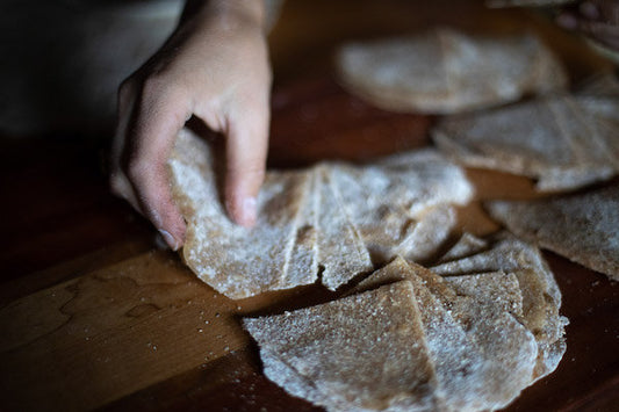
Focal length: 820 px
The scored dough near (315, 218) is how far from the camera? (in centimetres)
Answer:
42.6 centimetres
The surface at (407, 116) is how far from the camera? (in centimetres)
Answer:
51.7 centimetres
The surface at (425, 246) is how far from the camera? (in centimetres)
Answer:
41.8 centimetres
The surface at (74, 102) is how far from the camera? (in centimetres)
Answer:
51.7 centimetres
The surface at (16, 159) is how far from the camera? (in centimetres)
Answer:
49.4 centimetres
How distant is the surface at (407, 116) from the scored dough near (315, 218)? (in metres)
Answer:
0.126 metres
